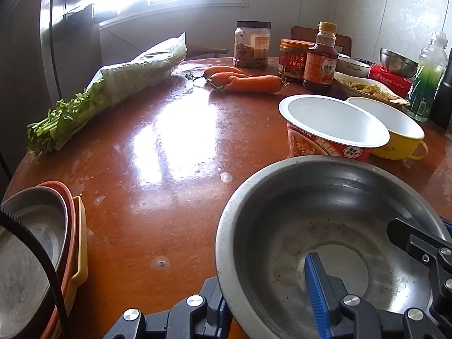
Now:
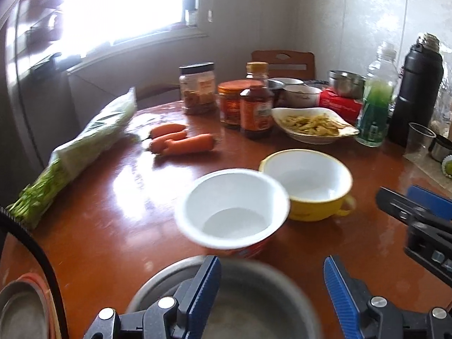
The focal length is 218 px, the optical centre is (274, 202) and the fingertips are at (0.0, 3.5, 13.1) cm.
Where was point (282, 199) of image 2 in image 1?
[380, 124]
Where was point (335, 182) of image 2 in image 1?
[409, 129]
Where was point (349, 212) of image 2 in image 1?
[419, 157]
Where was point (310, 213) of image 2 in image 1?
[395, 148]
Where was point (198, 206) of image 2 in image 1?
[296, 113]
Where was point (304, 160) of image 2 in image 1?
[377, 109]
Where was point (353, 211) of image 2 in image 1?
[422, 159]
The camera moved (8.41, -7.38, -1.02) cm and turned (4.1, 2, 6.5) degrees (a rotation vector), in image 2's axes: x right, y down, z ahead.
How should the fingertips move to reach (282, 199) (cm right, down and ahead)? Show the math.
Match in image 1: (380, 124)
Lens distortion: too large to triangulate
Depth by eye ≈ 21.3 cm
Right of the camera = (x − centre x) × depth / focal length = (282 − 274) × 21.3 / 218 = 0.8 cm
Down from the camera = (y − centre y) × depth / focal length = (199 − 202) × 21.3 / 218 = -0.3 cm
From the fingertips = (right, down, depth) − fingertips = (0.8, -0.3, 21.3) − (0.0, 3.5, 13.1) = (0.8, -3.8, 8.2) cm
Between the fingers? no
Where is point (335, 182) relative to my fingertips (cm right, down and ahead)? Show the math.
Match in image 1: (409, 129)
Lens distortion: too large to triangulate
Depth by eye ≈ 27.9 cm
Right of the camera ≈ 8.0 cm
Down from the camera ≈ -2.7 cm
From the fingertips = (right, down, depth) − fingertips = (8.0, -2.7, 27.9) − (0.0, 3.5, 13.1) = (8.0, -6.2, 14.8) cm
Between the fingers? no
